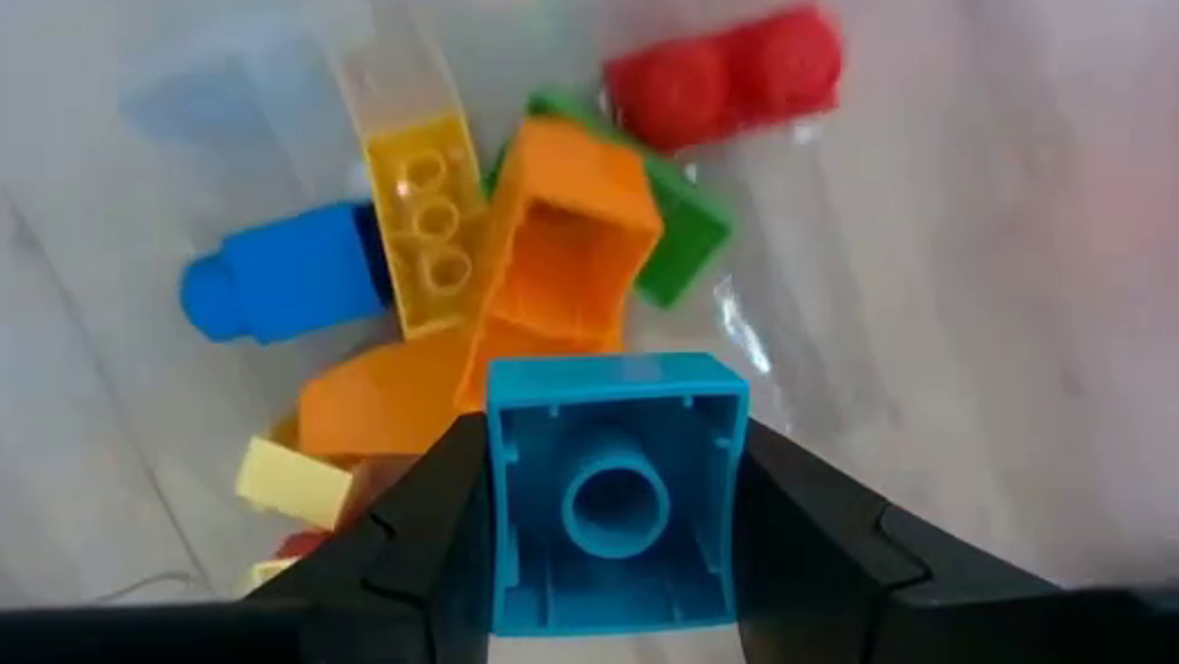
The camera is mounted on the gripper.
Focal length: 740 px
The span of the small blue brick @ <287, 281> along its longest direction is fifty-eight millimetres.
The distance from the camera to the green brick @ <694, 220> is one hundred ninety-eight millimetres.
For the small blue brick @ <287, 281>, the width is thirty-two millimetres.
